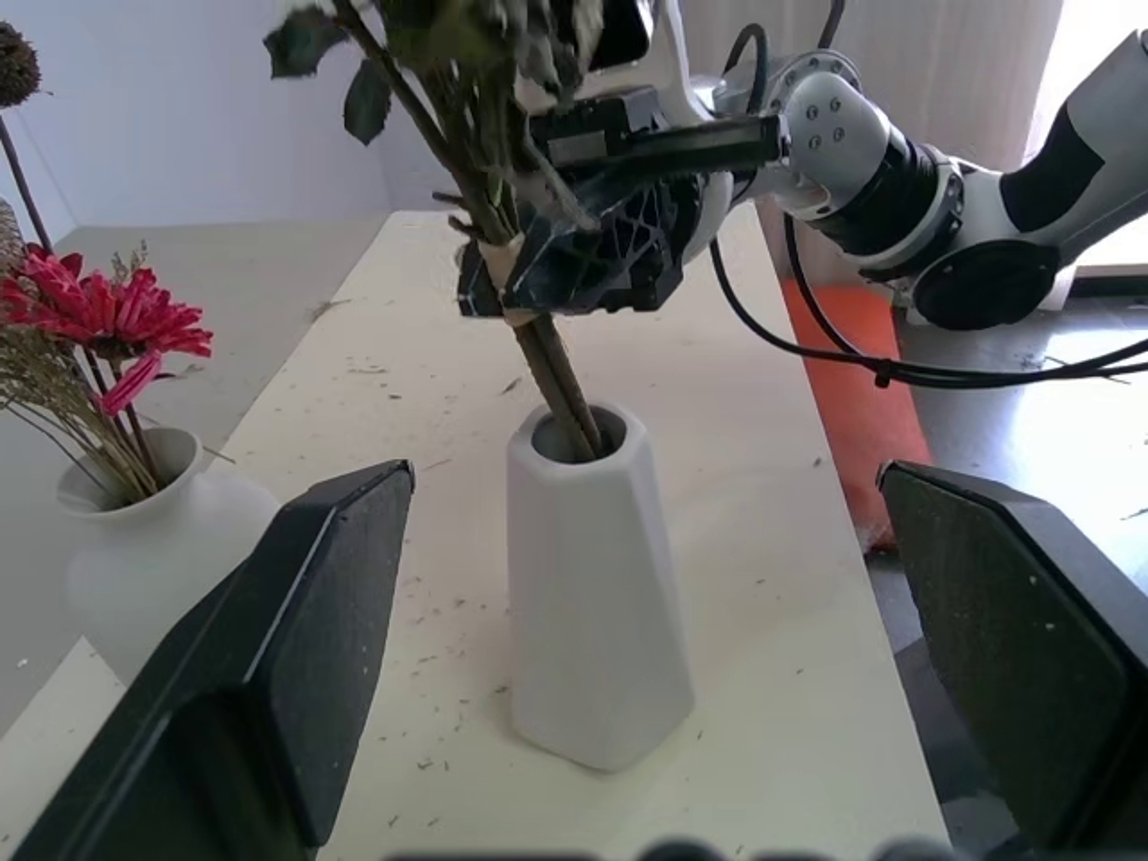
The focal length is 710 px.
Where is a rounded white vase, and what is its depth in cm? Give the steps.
Location: (142, 565)
Endpoints: (70, 606), (209, 456)
Size in pixels = sqrt((209 - 70)**2 + (606 - 456)**2) = 205 px
Physical size ~ 6.5 cm
Distance = focal length * physical size / size in pixels = 710 * 6.5 / 205 = 22.5 cm
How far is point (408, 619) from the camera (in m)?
0.34
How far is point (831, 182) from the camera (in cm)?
31.6
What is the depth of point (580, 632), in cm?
23.2
